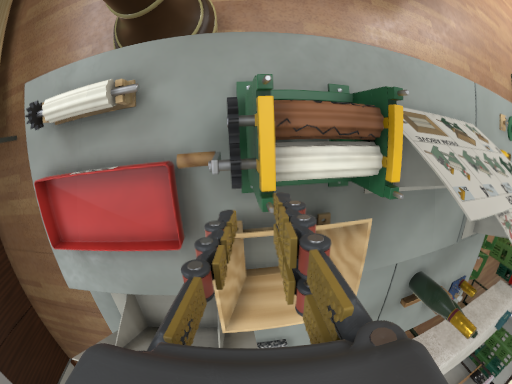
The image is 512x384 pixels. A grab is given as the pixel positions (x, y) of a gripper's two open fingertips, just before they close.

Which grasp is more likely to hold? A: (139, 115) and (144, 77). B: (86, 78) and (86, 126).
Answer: B

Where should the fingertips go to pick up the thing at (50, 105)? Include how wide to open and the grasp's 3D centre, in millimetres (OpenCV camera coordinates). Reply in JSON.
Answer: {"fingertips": [[84, 84], [86, 119]], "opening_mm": 65, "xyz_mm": [-299, -157, 299]}

